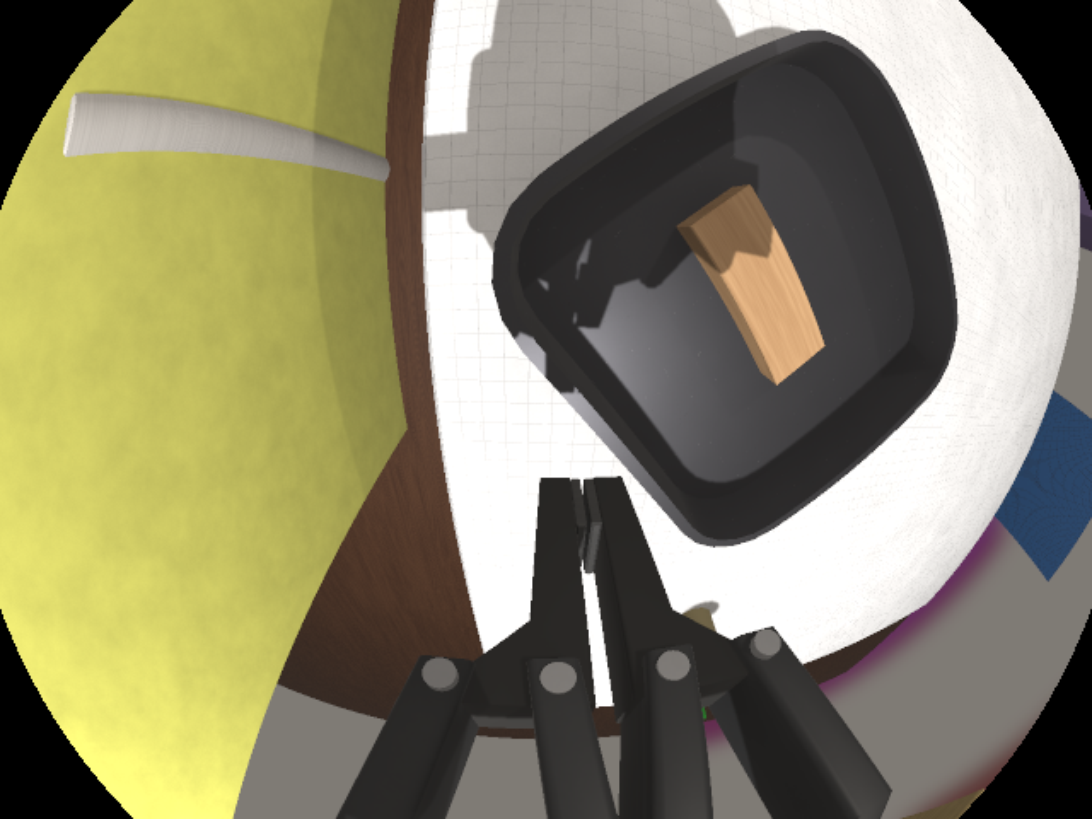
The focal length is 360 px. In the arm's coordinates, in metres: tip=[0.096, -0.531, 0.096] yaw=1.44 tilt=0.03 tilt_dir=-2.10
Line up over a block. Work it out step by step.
Block: pixel (755, 280)
Going straight down, the gripper lands at: (564, 379)
Offset right in the picture: about 0.067 m
Offset up in the picture: about 0.048 m
Picture right, in the arm's axes = (cos(yaw), sin(yaw)) = (cos(1.44), sin(1.44)) = (0.130, 0.991)
Picture up, in the arm's axes = (-sin(yaw), cos(yaw)) = (-0.991, 0.130)
Move = offset right * picture right + offset up * picture up = 0.067 * (0.130, 0.991) + 0.048 * (-0.991, 0.130) = (-0.039, 0.073) m
Target = tip + move = (0.096, -0.531) + (-0.039, 0.073) = (0.057, -0.458) m
Length of the move = sqrt((-0.039)^2 + 0.073^2) = 0.083 m
Lined up already (within 0.02 m)? 0.083 >= 0.02, so no
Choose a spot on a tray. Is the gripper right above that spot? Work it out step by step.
Tray: pixel (676, 319)
Going straight down, the gripper lands at: (564, 379)
Offset right in the picture: about 0.043 m
Offset up in the picture: about 0.028 m
Picture right, in the arm's axes = (cos(yaw), sin(yaw)) = (cos(1.44), sin(1.44)) = (0.130, 0.991)
Picture up, in the arm's axes = (-sin(yaw), cos(yaw)) = (-0.991, 0.130)
Move = offset right * picture right + offset up * picture up = 0.043 * (0.130, 0.991) + 0.028 * (-0.991, 0.130) = (-0.022, 0.046) m
Target = tip + move = (0.096, -0.531) + (-0.022, 0.046) = (0.074, -0.485) m
Length of the move = sqrt((-0.022)^2 + 0.046^2) = 0.051 m
Lined up (within 0.02 m)? 0.051 >= 0.02, so no
